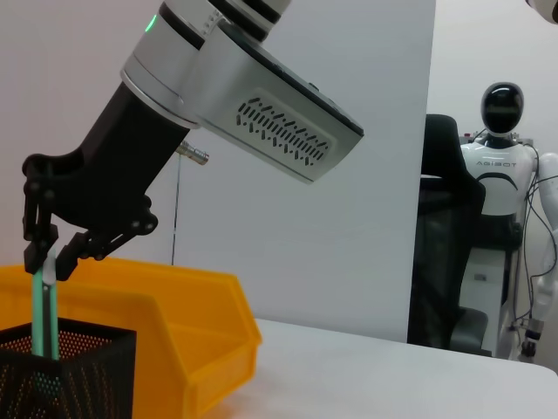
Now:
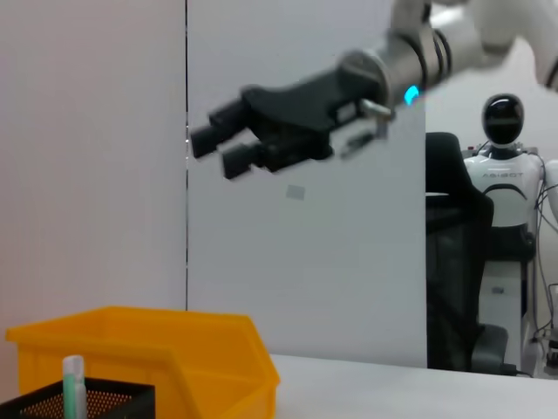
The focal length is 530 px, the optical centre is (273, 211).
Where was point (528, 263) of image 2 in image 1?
[513, 253]
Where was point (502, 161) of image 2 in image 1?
[497, 150]
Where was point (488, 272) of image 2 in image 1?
[473, 259]
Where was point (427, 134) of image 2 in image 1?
[428, 116]
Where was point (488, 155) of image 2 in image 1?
[484, 143]
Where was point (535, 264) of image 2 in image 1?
[520, 254]
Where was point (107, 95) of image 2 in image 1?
[106, 41]
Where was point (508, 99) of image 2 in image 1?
[509, 88]
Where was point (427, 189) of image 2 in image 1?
[422, 171]
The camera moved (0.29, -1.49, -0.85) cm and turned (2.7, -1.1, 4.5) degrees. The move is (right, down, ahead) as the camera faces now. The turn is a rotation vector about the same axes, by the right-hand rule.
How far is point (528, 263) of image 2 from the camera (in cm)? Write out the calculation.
Same point in image 1: (513, 253)
Lens distortion: small
Without the rotation = (513, 253) rotated by (-2.7, 1.1, -4.5) degrees = (530, 259)
Shift in y = 259 − 263 = -4 px, too small to triangulate
Estimated depth ≈ 231.5 cm
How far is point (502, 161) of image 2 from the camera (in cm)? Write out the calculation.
Same point in image 1: (497, 150)
Lens distortion: small
Without the rotation = (497, 150) rotated by (-2.7, 1.1, -4.5) degrees = (503, 157)
Shift in y = 157 − 161 = -4 px, too small to triangulate
Estimated depth ≈ 218.7 cm
